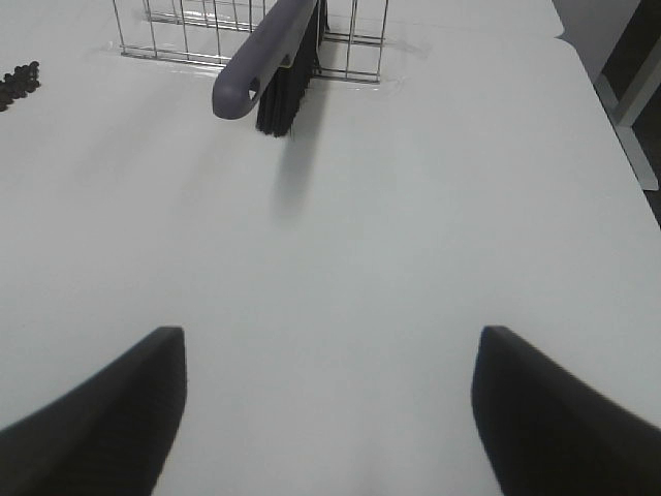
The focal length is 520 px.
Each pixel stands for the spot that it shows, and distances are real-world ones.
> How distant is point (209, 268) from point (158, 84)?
around 26.0 cm
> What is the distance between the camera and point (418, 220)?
around 46.3 cm
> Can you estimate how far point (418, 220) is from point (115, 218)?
around 26.3 cm
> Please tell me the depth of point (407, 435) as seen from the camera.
around 33.6 cm
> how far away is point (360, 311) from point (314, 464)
around 11.6 cm
